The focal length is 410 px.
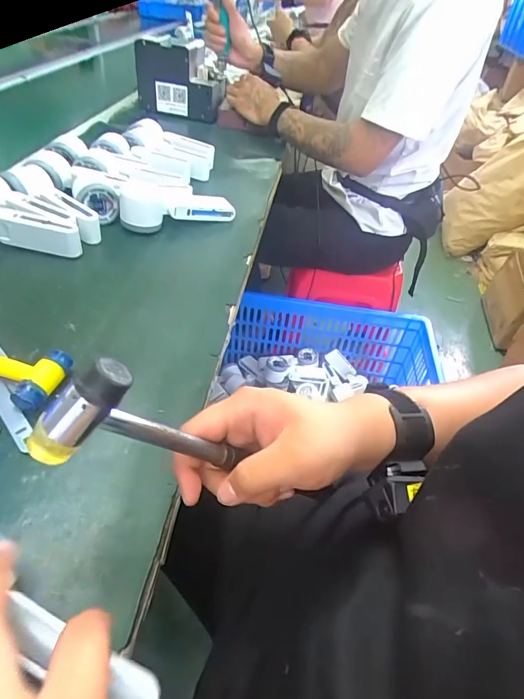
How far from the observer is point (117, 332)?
17.52 inches

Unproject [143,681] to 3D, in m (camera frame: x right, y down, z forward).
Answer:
(-0.061, 0.170, 0.212)

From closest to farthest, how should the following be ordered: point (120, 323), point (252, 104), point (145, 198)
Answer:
point (120, 323), point (145, 198), point (252, 104)

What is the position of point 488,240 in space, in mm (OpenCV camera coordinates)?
(1114, -535, 2029)

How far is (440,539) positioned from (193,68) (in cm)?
103.3

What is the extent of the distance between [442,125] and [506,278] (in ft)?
3.414

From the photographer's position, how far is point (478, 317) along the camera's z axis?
185.4 cm

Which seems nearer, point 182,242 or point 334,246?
point 182,242

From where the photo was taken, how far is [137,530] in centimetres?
30.0

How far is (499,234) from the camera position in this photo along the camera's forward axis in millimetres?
1983

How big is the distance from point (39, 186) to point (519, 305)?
1789 millimetres

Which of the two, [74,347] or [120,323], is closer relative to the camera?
[74,347]

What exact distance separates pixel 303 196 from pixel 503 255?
4.464 feet

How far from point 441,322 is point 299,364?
2.945ft

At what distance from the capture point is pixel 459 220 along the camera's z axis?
2051mm

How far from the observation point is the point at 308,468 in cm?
25.9

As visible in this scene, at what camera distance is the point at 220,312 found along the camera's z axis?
504mm

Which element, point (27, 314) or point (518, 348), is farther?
point (518, 348)

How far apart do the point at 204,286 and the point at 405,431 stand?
1.102ft

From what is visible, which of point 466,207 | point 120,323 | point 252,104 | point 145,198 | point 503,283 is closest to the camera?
point 120,323

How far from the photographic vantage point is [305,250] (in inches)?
41.72

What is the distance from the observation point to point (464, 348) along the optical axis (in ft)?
5.445

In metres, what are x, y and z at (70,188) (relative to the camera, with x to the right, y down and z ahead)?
(-0.282, -0.238, 0.607)
